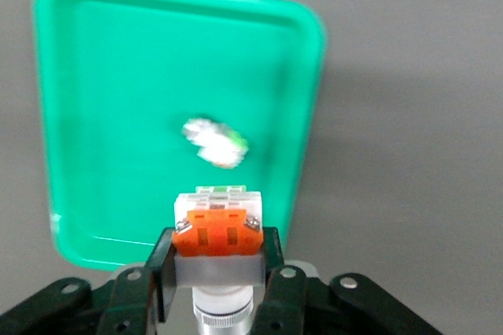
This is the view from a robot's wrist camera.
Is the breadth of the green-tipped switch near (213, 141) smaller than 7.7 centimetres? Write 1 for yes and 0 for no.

1

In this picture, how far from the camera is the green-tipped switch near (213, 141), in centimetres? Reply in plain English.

From the viewpoint of this photo, the green-tipped switch near (213, 141) is 35.0 centimetres away.

